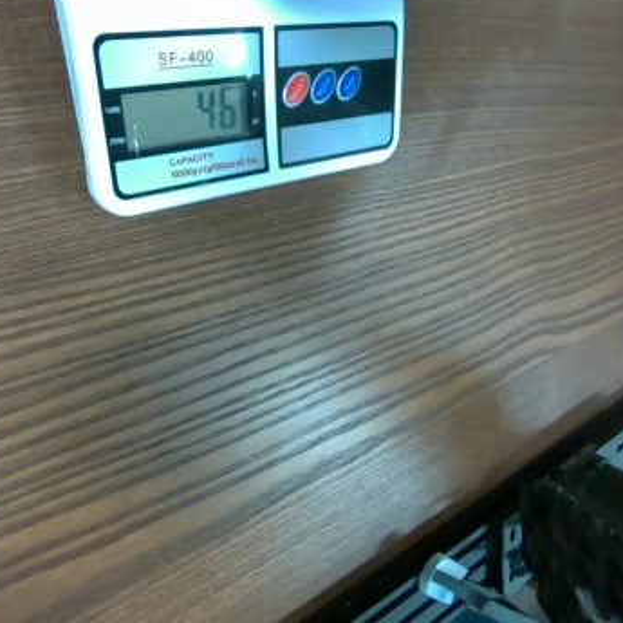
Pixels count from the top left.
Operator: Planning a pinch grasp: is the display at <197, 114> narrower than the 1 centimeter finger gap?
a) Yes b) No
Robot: b)
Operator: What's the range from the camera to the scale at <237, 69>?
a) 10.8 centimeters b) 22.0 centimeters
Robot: b)
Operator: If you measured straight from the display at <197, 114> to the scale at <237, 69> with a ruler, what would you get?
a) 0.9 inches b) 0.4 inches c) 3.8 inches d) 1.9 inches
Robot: a)
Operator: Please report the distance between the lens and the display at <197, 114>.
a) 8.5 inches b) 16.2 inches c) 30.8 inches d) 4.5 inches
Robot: a)
